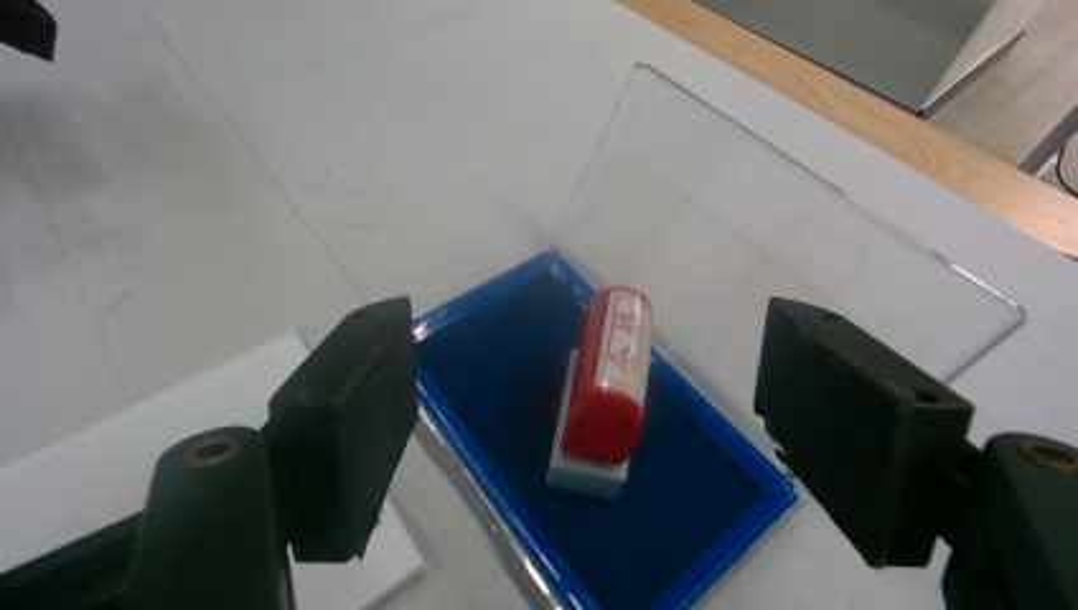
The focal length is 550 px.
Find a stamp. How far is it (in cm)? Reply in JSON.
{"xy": [606, 374], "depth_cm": 14.6}
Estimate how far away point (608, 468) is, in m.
0.164
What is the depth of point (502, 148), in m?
0.305
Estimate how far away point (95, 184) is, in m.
0.266
